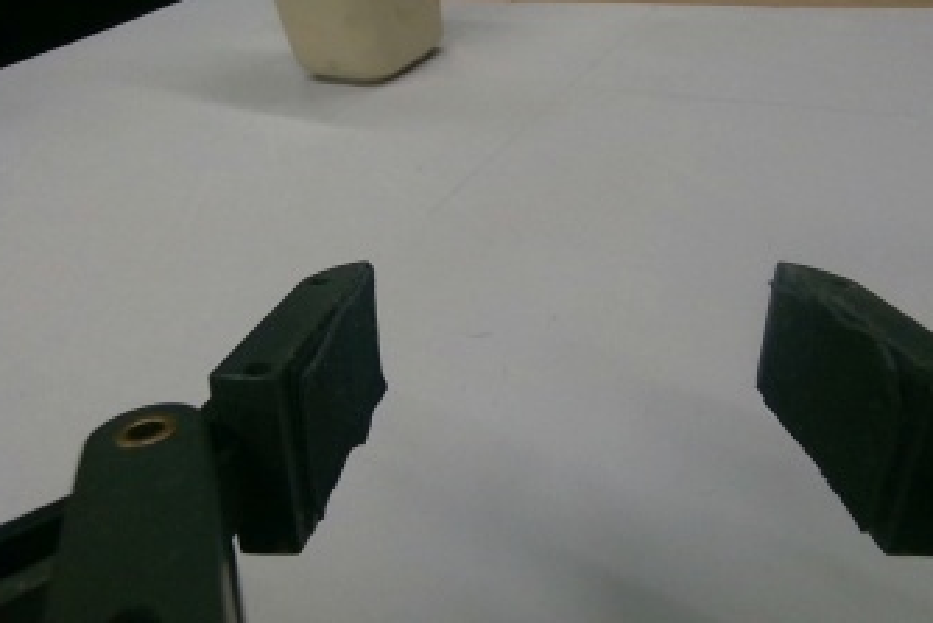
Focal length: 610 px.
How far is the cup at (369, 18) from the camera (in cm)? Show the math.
True size ≈ 9.6 cm
Edges: (280, 18), (439, 18)
Size in pixels = 439 − 280 = 159 px
Distance from the camera = focal length × true size ÷ size in pixels = 610 × 9.6 ÷ 159 = 36.8 cm
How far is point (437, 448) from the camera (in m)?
0.160
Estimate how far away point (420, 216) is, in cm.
24.9
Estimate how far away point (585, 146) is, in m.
0.278
